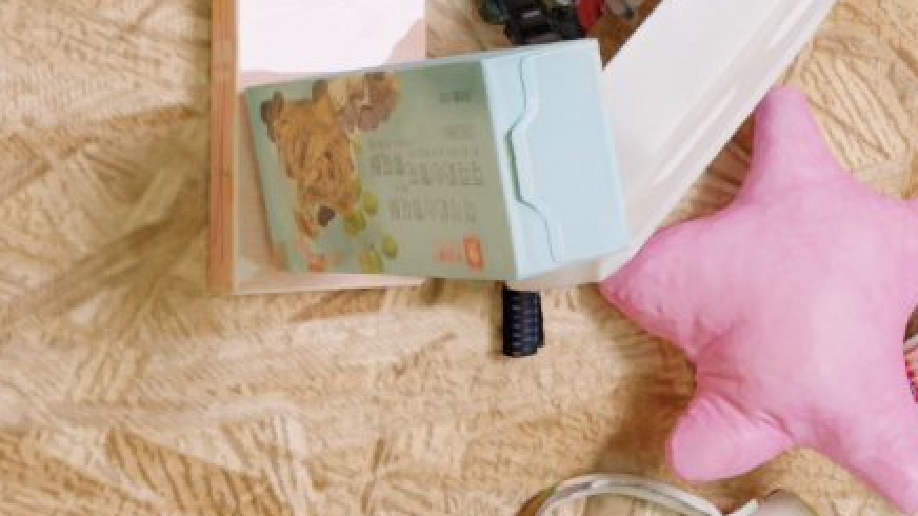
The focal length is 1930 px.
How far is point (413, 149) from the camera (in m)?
0.675
